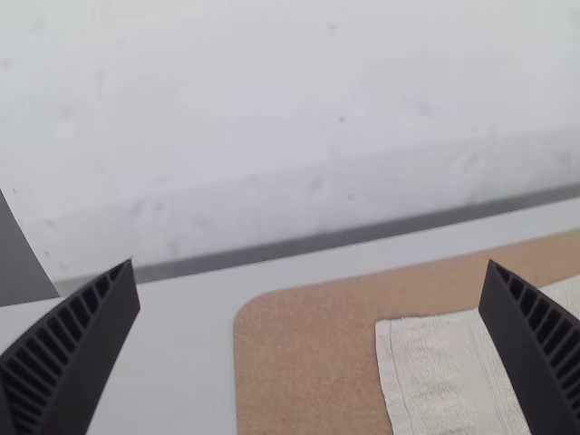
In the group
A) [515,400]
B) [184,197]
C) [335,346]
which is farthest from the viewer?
[184,197]

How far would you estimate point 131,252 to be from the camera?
81.7 cm

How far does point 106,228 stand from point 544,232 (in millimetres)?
663

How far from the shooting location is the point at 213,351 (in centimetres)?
42.2

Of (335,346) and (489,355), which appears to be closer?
(489,355)

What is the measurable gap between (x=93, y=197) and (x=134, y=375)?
421 millimetres

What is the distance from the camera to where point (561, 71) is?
690 millimetres

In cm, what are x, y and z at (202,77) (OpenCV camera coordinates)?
(-14.9, -20.2, 64.0)

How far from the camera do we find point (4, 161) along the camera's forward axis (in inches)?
26.00

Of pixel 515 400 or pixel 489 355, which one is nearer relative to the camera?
pixel 515 400

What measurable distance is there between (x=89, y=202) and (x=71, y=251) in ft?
0.405

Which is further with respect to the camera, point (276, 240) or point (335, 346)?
point (276, 240)

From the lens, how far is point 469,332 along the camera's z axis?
398 mm

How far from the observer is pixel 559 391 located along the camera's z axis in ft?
0.276

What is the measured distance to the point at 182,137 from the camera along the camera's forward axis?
27.34 inches

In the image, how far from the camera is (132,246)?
810mm

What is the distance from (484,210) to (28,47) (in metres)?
0.810

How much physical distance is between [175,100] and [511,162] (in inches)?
21.96

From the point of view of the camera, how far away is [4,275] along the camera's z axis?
2.648 ft

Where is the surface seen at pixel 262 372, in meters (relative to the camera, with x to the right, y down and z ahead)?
(-0.041, 0.121, 0.397)

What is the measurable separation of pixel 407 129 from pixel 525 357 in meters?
0.663

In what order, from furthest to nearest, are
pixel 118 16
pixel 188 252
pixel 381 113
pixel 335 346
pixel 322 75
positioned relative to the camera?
pixel 188 252 → pixel 381 113 → pixel 322 75 → pixel 118 16 → pixel 335 346

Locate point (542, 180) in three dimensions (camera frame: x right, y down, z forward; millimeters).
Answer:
(426, -85, 835)
